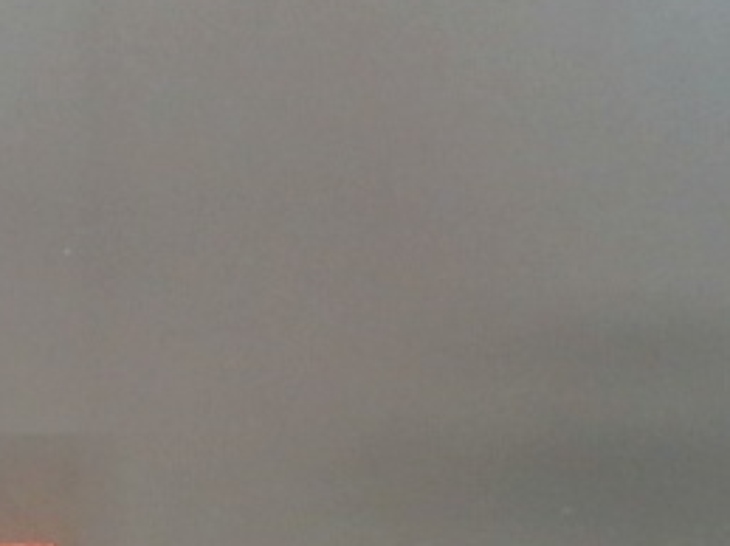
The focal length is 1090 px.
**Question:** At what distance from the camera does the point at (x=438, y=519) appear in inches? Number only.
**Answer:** 25.5

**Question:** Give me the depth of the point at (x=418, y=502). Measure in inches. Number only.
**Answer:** 25.4

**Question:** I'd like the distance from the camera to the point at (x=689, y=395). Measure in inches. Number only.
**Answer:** 25.7

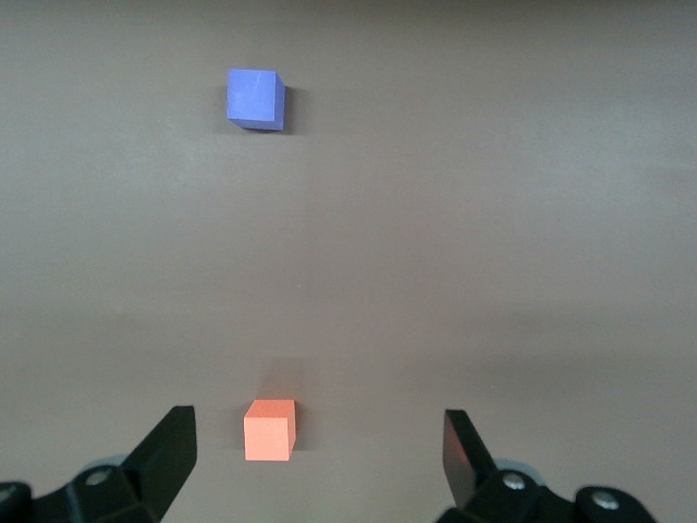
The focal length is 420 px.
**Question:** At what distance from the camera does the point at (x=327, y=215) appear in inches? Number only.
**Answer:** 23.4

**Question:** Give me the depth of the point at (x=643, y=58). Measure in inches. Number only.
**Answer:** 22.0

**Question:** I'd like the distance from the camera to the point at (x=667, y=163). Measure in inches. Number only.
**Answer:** 22.7

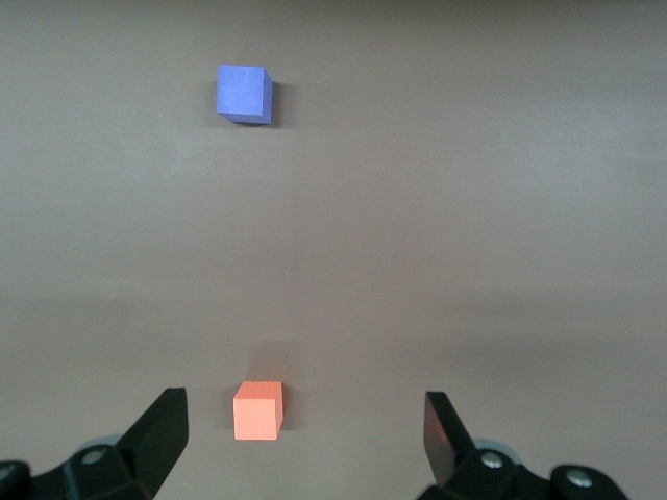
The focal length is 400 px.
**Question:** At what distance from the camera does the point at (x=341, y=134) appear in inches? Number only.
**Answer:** 22.8

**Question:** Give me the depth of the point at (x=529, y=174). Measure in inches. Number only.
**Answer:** 22.9

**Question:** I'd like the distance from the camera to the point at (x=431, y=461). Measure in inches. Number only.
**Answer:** 5.4

